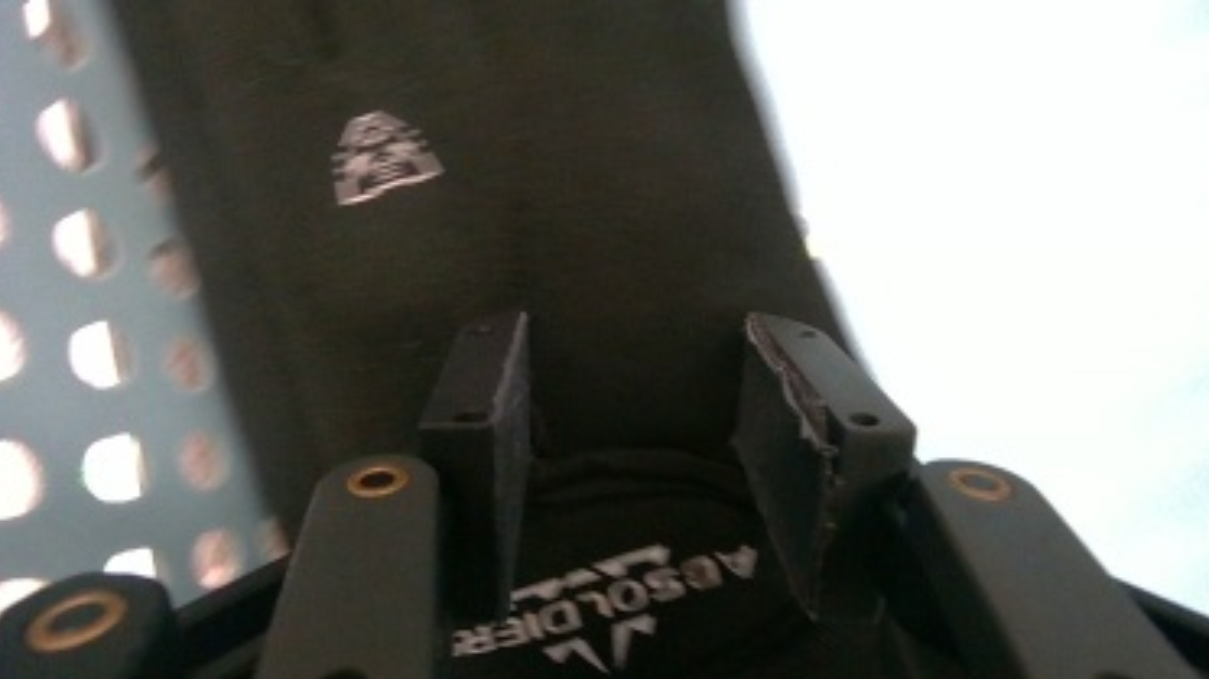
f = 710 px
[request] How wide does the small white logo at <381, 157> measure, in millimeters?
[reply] 13 millimeters
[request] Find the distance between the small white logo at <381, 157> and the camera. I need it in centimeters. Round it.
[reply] 10 centimeters
